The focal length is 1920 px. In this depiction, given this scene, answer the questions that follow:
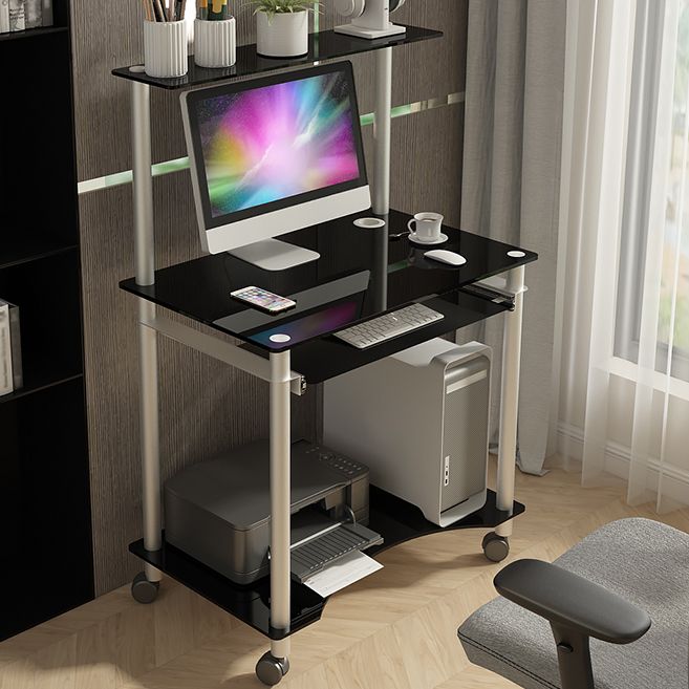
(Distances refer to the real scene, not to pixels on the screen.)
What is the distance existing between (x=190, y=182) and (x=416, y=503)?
1.00 meters

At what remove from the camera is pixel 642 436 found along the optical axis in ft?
17.4

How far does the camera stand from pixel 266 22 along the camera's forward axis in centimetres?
426

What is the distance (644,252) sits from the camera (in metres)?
5.35

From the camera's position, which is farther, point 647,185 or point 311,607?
point 647,185

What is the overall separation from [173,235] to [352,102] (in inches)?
21.0

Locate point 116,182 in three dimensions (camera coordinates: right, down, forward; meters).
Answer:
(-0.51, -0.36, 4.30)

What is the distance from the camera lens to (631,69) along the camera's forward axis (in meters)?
5.06

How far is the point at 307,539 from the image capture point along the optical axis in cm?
458

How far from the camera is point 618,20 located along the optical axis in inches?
196

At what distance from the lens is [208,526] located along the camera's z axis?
4485mm

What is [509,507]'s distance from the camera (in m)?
4.96

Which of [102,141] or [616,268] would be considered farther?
[616,268]

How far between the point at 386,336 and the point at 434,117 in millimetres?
1208

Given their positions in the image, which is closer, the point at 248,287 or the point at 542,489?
the point at 248,287

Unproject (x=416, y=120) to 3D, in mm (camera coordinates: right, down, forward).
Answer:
(198, -615, 5256)

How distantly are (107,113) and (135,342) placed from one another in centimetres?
61

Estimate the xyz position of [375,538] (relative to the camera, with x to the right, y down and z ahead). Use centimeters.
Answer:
(8, 47, 465)

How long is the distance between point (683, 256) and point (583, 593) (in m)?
2.34

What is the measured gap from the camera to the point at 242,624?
457 cm

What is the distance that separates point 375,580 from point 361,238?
0.86 m
